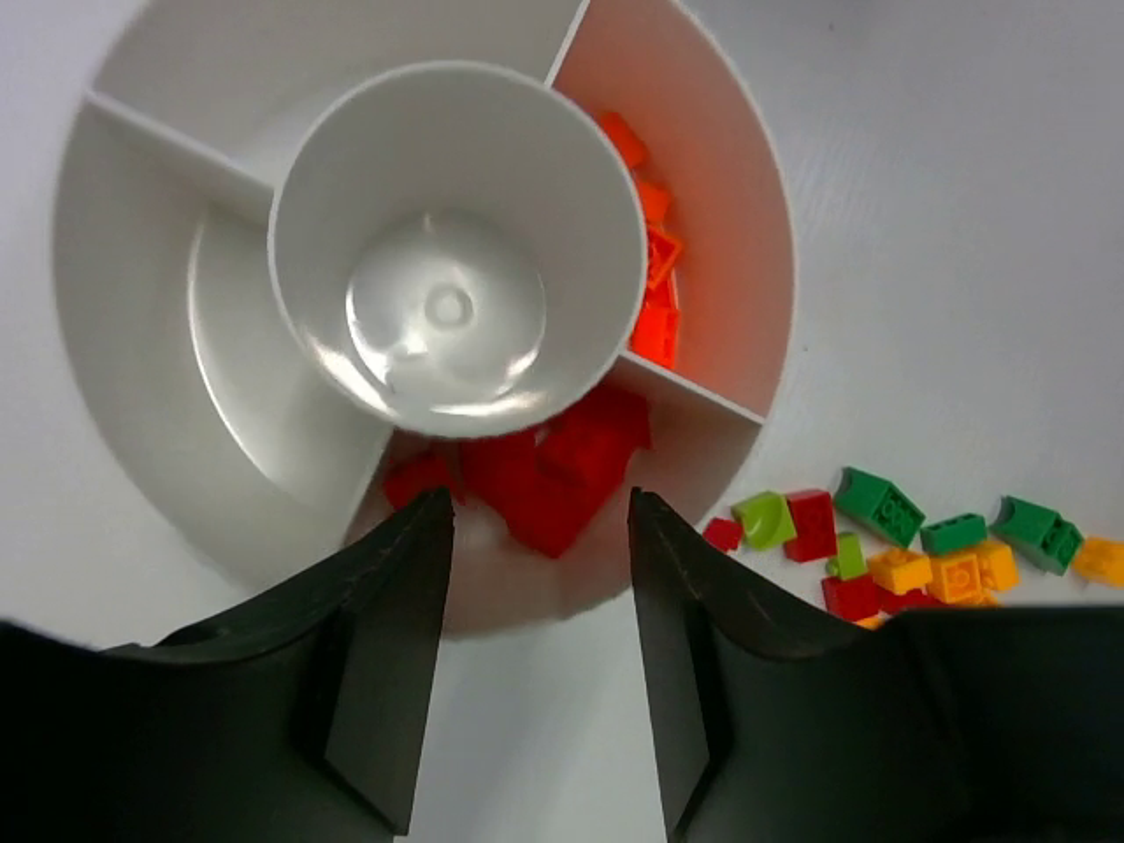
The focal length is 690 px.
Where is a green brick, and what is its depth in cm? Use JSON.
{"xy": [954, 534], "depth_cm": 26.2}
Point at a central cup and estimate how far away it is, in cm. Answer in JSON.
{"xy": [459, 253], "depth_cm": 15.6}
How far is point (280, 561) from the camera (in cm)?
19.0
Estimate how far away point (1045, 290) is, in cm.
27.3
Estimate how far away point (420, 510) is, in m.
0.13
